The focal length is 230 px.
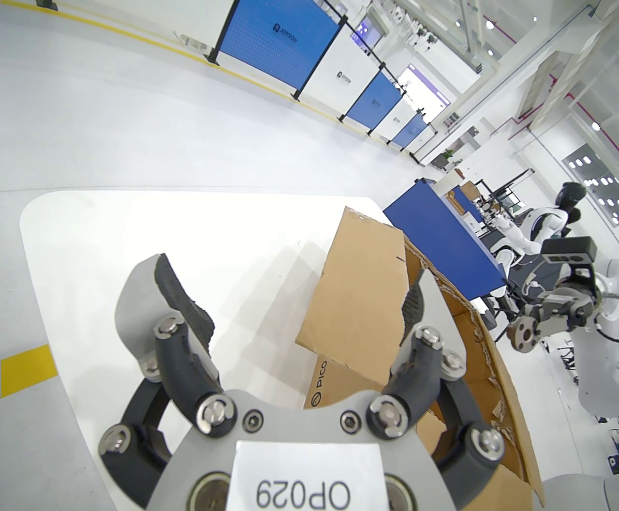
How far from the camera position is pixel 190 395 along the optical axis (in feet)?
0.23

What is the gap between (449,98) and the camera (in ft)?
17.92

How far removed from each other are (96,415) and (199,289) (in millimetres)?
158

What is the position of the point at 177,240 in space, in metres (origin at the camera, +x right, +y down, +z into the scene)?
(-0.171, -0.027, 0.321)

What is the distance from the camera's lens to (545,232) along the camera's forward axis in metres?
1.80

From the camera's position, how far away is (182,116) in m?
1.56

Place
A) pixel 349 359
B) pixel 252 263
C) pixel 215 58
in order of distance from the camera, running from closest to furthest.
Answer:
pixel 349 359
pixel 252 263
pixel 215 58

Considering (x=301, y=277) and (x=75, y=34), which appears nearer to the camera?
(x=301, y=277)

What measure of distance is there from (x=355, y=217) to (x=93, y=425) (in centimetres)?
39.4

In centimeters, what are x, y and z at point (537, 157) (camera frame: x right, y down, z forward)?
(569.8, -246.5, 511.0)

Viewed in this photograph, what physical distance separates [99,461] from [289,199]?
0.52 metres

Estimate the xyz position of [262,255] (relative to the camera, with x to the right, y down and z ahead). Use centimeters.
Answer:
(-6.5, -0.8, 40.6)

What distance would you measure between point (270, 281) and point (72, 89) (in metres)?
1.66

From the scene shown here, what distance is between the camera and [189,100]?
1.71 m

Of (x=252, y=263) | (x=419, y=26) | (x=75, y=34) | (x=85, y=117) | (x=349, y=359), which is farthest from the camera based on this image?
(x=419, y=26)

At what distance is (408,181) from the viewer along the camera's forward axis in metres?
4.64

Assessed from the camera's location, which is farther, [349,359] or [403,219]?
[403,219]

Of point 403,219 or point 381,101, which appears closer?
point 403,219

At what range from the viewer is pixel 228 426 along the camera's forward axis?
63mm

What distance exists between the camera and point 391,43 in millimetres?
4706

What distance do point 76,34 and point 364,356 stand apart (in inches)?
98.70

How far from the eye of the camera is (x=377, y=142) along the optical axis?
5.08m

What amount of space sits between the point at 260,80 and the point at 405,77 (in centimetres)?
457.0
